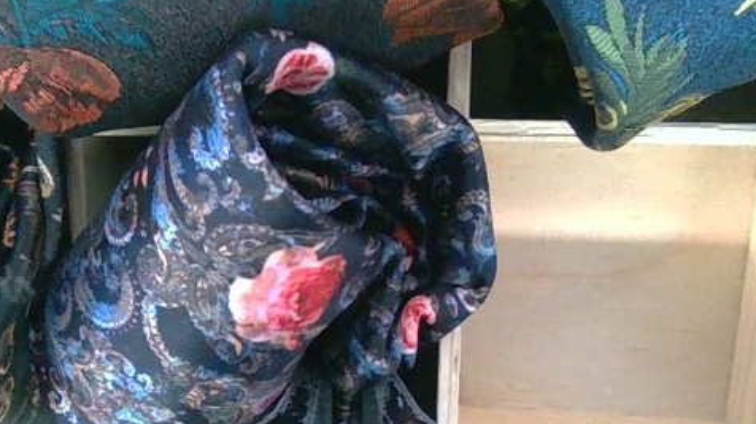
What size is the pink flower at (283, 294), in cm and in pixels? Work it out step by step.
Physical size ≈ 1.4 cm
Edge pixels: (233, 282), (327, 306)
Size in pixels = √((327 - 233)² + (306 - 282)²) = 97 px
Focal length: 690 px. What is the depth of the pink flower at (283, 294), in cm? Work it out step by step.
Distance = focal length · physical size / size in pixels = 690 · 1.4 / 97 = 10.0 cm
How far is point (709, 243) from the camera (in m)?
0.175
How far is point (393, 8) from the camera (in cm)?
9.4
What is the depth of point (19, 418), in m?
0.125
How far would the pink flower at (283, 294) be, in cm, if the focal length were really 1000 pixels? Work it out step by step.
Distance = focal length · physical size / size in pixels = 1000 · 1.4 / 97 = 14.4 cm
